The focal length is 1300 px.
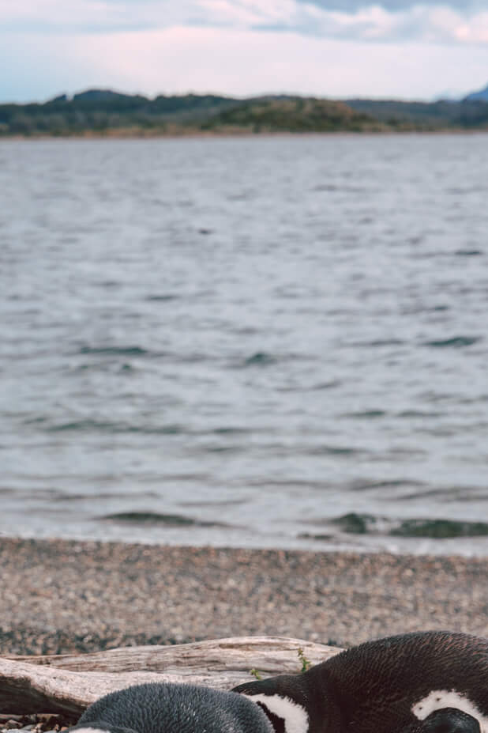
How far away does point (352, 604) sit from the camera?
13523mm

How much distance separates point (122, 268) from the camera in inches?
1944

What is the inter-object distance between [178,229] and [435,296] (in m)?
28.9

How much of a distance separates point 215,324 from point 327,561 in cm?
1991

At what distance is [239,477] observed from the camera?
19.8m

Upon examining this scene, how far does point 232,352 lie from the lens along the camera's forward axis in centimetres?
3062

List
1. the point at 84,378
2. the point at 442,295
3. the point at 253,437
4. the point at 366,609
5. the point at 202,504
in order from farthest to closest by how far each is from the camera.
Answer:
1. the point at 442,295
2. the point at 84,378
3. the point at 253,437
4. the point at 202,504
5. the point at 366,609

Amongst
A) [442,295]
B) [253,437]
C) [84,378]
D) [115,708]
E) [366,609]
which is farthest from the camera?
[442,295]

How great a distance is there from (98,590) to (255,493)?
5432 millimetres

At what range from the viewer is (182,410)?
24.1 m

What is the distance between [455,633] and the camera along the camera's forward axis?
583 centimetres

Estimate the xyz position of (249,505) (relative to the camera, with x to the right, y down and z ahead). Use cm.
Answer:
(7, 194, 1842)

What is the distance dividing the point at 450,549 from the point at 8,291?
28085 millimetres

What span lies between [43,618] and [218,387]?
46.2 feet

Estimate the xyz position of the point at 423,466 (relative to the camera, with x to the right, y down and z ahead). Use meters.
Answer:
(2.75, 1.54, 20.45)

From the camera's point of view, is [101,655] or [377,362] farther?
[377,362]

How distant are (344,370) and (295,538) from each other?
1188 centimetres

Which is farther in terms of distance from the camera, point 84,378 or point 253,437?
point 84,378

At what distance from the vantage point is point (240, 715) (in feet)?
16.6

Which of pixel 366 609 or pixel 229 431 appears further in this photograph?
pixel 229 431

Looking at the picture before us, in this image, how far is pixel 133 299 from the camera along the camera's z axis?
40.1m

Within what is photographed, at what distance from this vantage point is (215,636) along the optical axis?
39.2 feet

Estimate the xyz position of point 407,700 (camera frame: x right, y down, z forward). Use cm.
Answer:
(69, 142, 568)
